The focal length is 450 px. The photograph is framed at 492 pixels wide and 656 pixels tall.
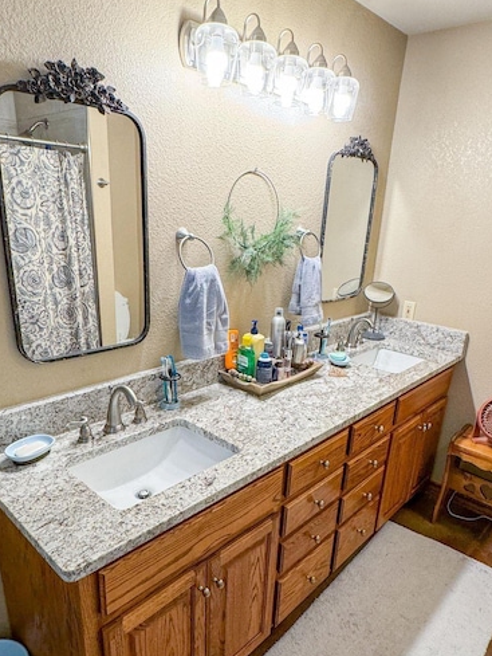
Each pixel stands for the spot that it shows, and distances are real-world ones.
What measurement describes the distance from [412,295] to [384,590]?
1524 millimetres

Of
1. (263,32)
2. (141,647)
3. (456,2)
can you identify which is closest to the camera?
(141,647)

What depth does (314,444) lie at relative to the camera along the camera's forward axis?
1.47 metres

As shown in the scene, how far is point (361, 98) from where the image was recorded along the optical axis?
2.28 meters

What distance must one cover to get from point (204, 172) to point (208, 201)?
0.33 ft

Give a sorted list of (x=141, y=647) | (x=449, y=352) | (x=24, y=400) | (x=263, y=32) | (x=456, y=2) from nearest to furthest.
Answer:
(x=141, y=647) → (x=24, y=400) → (x=263, y=32) → (x=456, y=2) → (x=449, y=352)

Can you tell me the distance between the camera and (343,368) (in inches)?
84.2

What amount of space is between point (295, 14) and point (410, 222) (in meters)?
1.14

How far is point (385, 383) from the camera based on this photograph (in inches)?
76.8

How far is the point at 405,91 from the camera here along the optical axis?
8.09 feet

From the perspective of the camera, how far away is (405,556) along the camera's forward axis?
2091mm

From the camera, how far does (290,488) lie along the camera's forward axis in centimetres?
141

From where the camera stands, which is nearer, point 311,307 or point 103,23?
point 103,23

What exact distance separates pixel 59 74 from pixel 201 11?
592mm

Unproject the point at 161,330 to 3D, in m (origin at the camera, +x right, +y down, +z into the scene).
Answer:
(-0.31, 0.02, 1.68)

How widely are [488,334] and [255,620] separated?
176cm

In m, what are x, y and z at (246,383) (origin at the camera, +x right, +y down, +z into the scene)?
(0.00, 0.23, 1.78)

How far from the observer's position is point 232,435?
1.43 metres

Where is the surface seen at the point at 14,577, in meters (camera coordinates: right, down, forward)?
(-0.68, 0.74, 1.25)

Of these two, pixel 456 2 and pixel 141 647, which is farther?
pixel 456 2

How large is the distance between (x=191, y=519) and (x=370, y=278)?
197cm

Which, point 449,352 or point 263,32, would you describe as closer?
point 263,32

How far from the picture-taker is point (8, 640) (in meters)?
1.33
